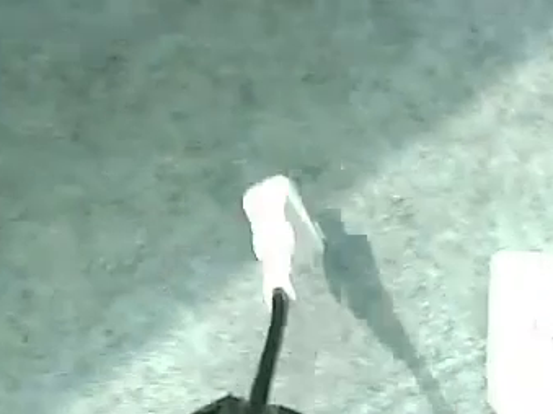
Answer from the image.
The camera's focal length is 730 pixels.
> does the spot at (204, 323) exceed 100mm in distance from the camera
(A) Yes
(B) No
A
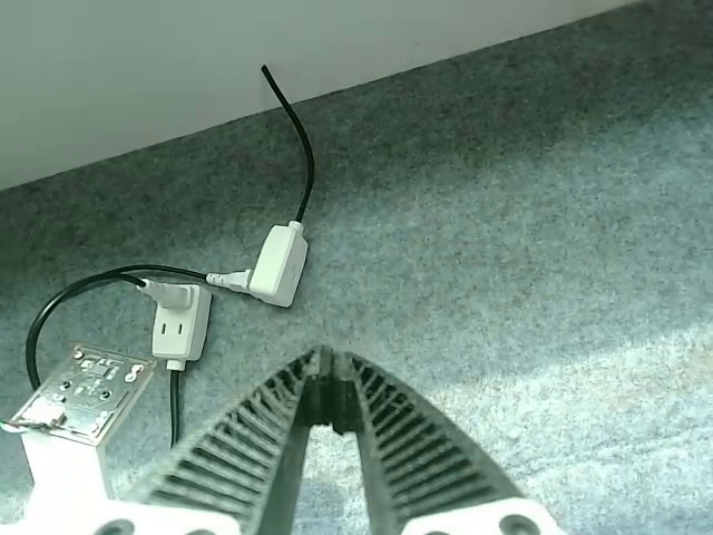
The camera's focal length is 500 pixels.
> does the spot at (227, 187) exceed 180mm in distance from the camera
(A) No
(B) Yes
B
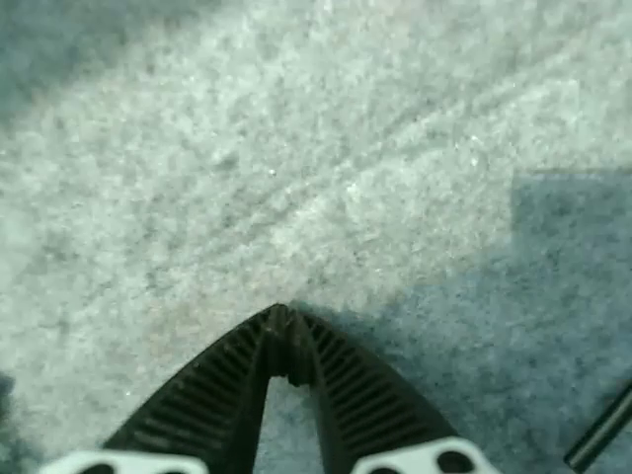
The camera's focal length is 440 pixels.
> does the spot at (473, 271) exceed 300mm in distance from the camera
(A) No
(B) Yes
A
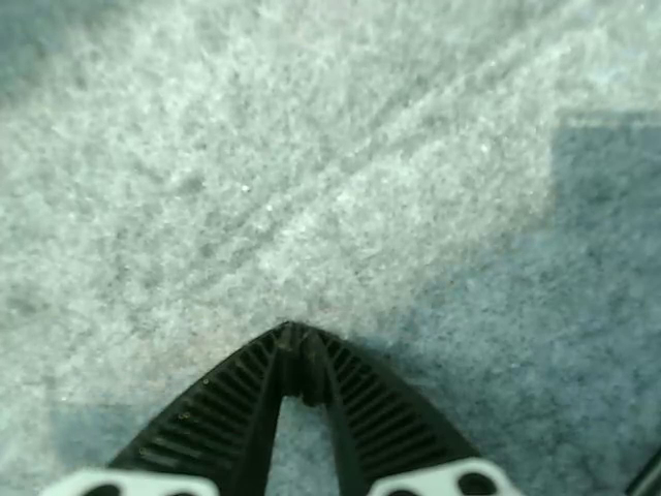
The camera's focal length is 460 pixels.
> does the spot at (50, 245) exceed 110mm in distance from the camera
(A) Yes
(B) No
A
